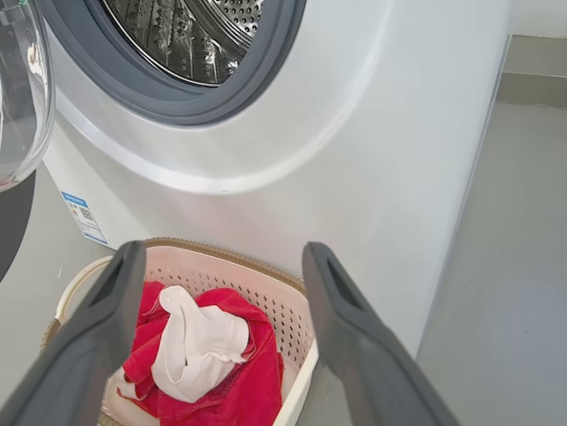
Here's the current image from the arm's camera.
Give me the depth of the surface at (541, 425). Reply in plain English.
From the lens, the surface at (541, 425) is about 49.4 centimetres away.
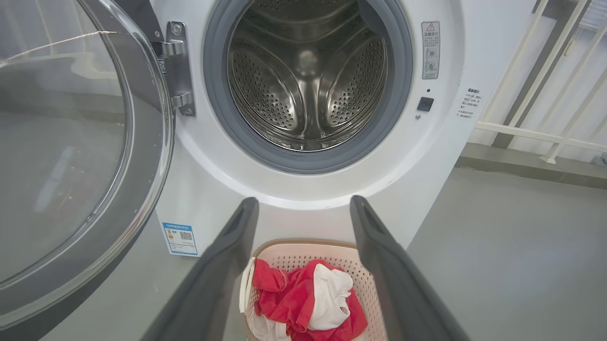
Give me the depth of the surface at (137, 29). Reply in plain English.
From the lens, the surface at (137, 29) is about 19.5 centimetres away.
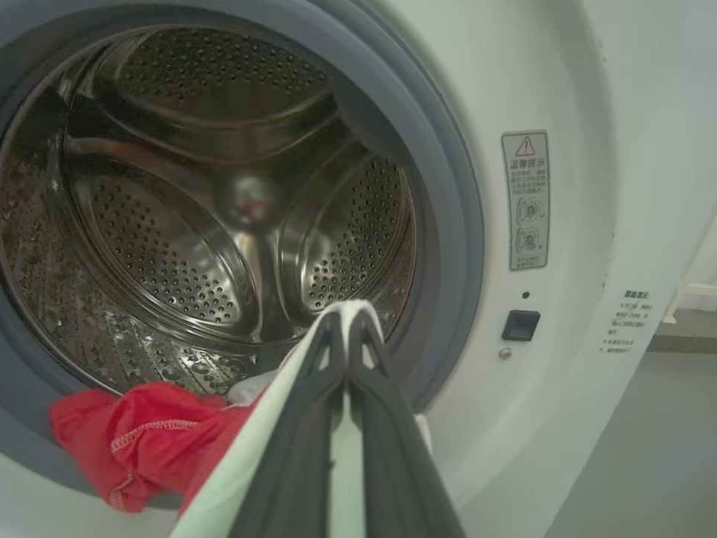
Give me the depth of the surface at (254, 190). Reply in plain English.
From the lens, the surface at (254, 190) is about 52.1 centimetres away.
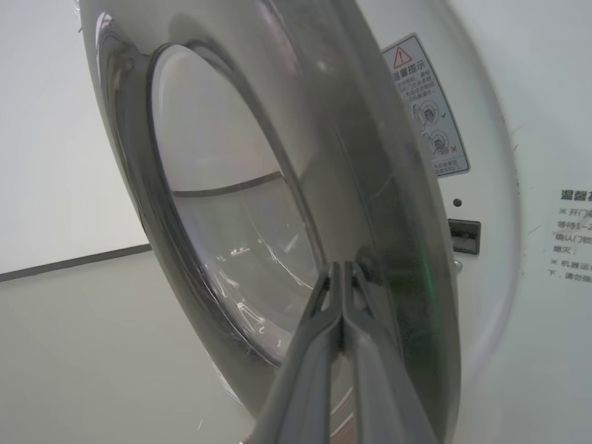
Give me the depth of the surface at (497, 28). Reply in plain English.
From the lens, the surface at (497, 28) is about 13.4 centimetres away.
